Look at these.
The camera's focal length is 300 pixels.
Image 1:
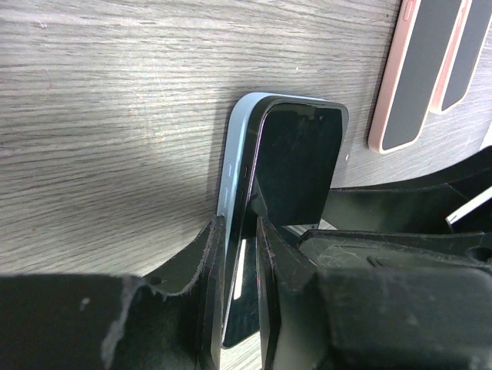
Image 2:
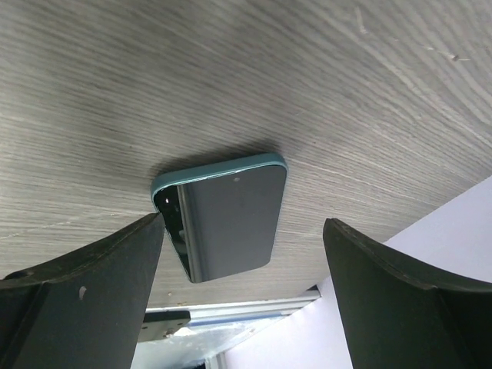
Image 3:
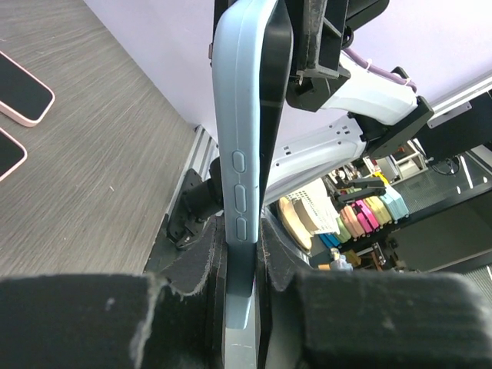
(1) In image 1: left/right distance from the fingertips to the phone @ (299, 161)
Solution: Right: 3.0 cm.
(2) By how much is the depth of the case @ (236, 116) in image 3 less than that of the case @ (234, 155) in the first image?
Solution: 5.4 cm.
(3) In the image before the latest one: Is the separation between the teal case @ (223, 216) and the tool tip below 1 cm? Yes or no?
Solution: No.
